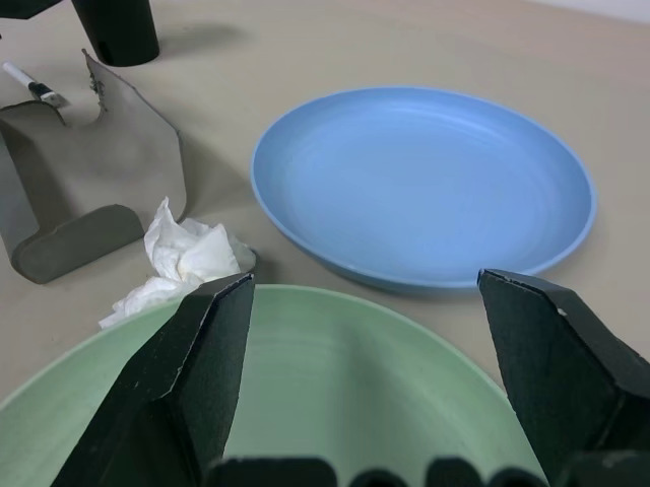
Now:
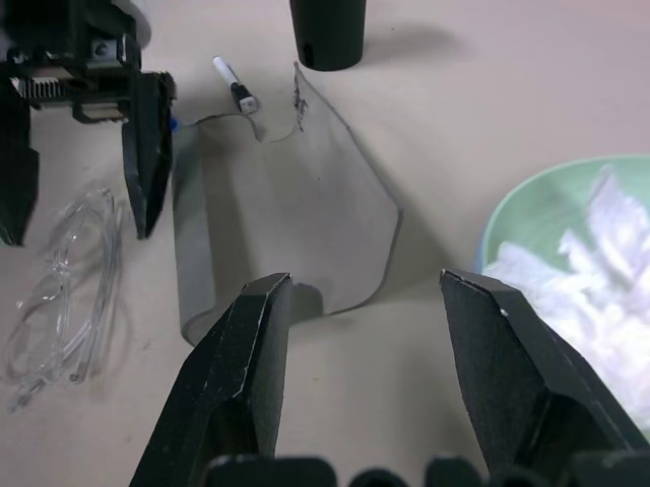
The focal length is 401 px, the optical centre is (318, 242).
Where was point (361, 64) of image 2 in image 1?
[160, 58]
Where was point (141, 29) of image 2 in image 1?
out of view
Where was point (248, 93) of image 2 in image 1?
[48, 89]
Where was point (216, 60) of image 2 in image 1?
[6, 65]
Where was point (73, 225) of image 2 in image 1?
out of view
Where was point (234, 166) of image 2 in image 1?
[45, 149]
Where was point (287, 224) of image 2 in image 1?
[107, 184]
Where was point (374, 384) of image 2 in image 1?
hidden
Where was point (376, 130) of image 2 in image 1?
[179, 105]
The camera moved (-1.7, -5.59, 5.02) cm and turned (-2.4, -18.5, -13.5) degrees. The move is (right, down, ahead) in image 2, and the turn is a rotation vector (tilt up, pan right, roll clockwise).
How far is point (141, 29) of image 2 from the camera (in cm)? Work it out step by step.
Match in image 1: out of view, so can't triangulate
Depth by eye ≈ 20.4 cm
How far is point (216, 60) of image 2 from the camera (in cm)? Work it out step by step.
Match in image 1: (6, 65)
Lens distortion: small
Corrected for the turn = (6, 65) rotated by (2.4, 18.5, 13.5) degrees = (214, 28)
Shift in y = 28 - 60 = -32 px
Pixels from centre = 28 - 242 = -214 px
Depth = (focal length · move down - pixels from centre · move ahead) / shift = (401 · (-5.59) - (-214) · 5.02) / (-32) = (-2241.59 - (-1074.28)) / (-32) = -1167.31 / (-32) = 36.5 cm
